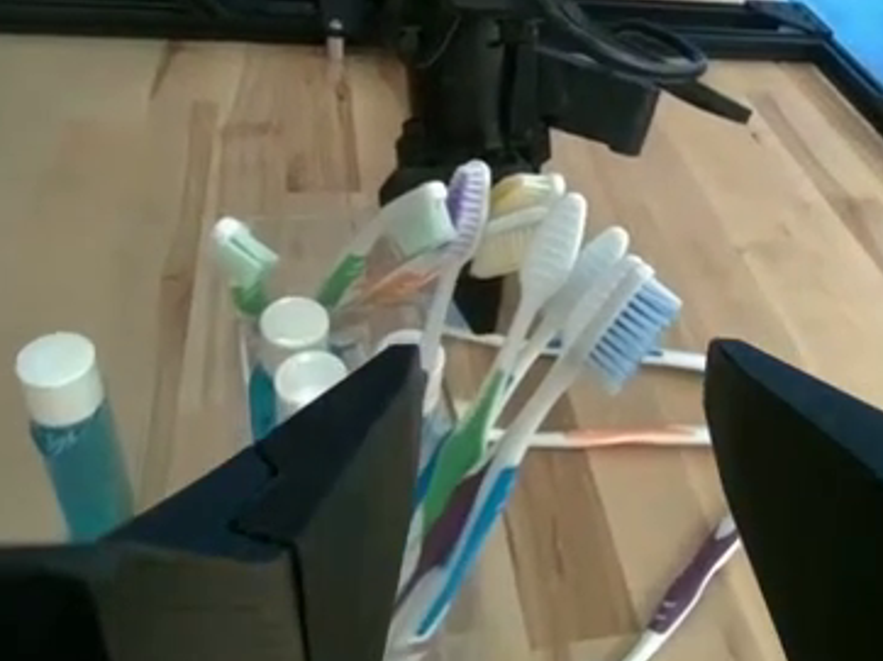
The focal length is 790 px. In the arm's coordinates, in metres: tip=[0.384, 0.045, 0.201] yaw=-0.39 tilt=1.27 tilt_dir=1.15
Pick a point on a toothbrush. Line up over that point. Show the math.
Toothbrush: pixel (684, 591)
Spot straight below the gripper: below the image
Gap right in the image ~ 0.079 m
Gap up in the image ~ 0.080 m
Image right, in the arm's axes = (cos(yaw), sin(yaw)) = (cos(-0.39), sin(-0.39)) = (0.925, -0.380)
Image up, in the arm's axes = (-sin(yaw), cos(yaw)) = (0.380, 0.925)
Move = gap right * image right + gap up * image up = 0.079 * (0.925, -0.380) + 0.080 * (0.380, 0.925) = (0.103, 0.044) m
Goal = tip + move = (0.384, 0.045) + (0.103, 0.044) = (0.487, 0.089) m
Distance to move = sqrt(0.103**2 + 0.044**2) = 0.112 m
Lined up to begin with (within 0.02 m)? 0.112 >= 0.02, so no
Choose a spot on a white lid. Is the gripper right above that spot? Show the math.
White lid: pixel (54, 364)
Spot straight below the gripper: below the image
Gap right in the image ~ -0.138 m
Gap up in the image ~ 0.089 m
Image right, in the arm's axes = (cos(yaw), sin(yaw)) = (cos(-0.39), sin(-0.39)) = (0.925, -0.380)
Image up, in the arm's axes = (-sin(yaw), cos(yaw)) = (0.380, 0.925)
Move = gap right * image right + gap up * image up = -0.138 * (0.925, -0.380) + 0.089 * (0.380, 0.925) = (-0.094, 0.135) m
Goal = tip + move = (0.384, 0.045) + (-0.094, 0.135) = (0.290, 0.180) m
Distance to move = sqrt((-0.094)**2 + 0.135**2) = 0.165 m
Lined up (within 0.02 m)? 0.165 >= 0.02, so no
